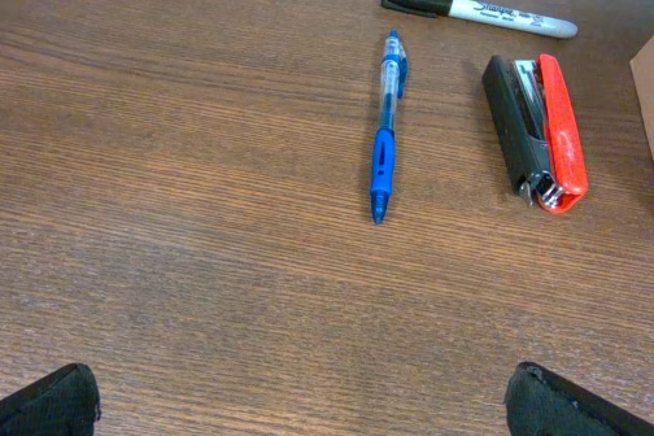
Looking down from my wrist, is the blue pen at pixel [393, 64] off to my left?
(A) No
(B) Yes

A

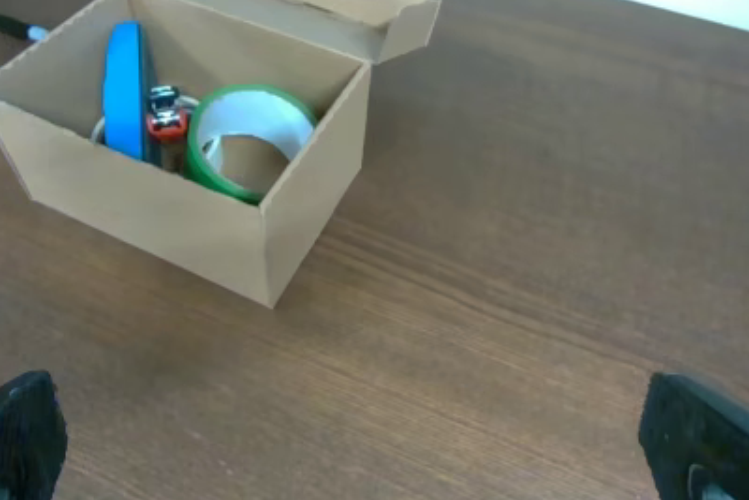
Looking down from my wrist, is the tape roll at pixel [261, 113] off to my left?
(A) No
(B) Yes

B

